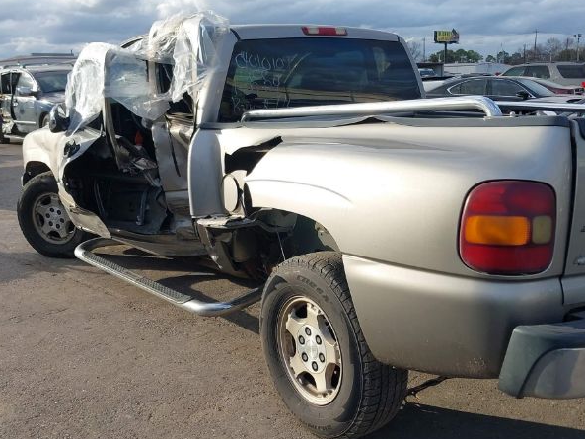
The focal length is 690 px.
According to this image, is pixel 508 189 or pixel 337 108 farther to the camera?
pixel 337 108

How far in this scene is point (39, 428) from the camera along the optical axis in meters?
3.51

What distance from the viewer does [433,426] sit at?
3.44 meters

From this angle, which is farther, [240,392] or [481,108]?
[240,392]

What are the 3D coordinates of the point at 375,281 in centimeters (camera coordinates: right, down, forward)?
(33, 25, 277)

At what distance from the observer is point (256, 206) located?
3525 millimetres

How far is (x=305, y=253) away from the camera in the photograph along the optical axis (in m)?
3.98

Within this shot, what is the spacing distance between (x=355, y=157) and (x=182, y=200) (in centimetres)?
216

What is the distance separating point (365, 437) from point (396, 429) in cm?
19

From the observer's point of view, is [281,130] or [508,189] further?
[281,130]

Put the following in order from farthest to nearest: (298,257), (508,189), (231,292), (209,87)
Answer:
(231,292) > (209,87) > (298,257) > (508,189)

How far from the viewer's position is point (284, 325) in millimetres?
3446

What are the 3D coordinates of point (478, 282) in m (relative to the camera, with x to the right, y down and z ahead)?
(0.69, 0.23, 2.52)

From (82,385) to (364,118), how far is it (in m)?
2.19

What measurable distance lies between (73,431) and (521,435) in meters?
2.18

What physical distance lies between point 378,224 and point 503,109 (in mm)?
1868

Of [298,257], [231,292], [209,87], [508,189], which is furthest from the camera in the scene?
[231,292]

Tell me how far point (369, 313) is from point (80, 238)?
13.9 feet

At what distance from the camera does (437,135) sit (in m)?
2.79

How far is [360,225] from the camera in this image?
281 cm

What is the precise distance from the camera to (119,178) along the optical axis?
5.48 meters

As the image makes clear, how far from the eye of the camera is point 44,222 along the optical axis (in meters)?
6.48

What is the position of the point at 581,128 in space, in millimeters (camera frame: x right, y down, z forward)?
(1065, -334, 2491)
